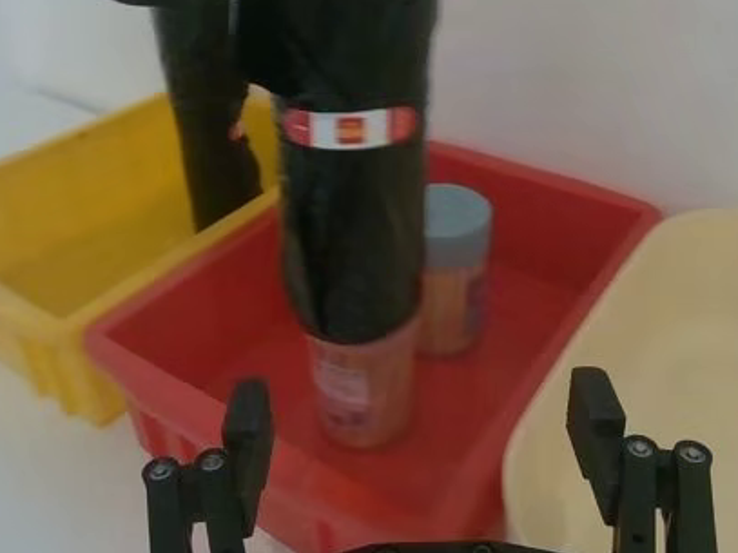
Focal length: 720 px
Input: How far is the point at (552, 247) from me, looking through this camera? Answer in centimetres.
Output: Somewhere near 42 cm.
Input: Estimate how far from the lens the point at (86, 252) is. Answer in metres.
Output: I'd estimate 0.48 m.
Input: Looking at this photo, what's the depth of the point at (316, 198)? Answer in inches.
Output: 8 in.
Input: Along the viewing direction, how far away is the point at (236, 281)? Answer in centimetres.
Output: Around 37 cm.
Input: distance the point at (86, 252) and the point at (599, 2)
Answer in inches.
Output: About 14 in apart.
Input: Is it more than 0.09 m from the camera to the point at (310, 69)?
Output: Yep.
